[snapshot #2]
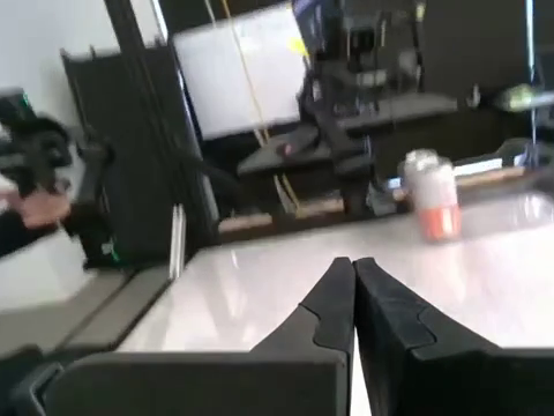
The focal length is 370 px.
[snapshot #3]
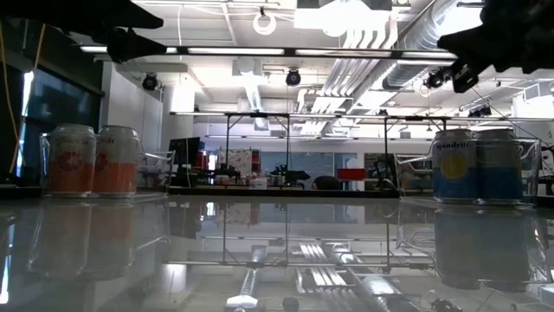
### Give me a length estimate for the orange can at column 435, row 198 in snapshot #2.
roughly 17.3 centimeters

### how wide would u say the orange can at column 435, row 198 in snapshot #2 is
roughly 7.6 centimeters

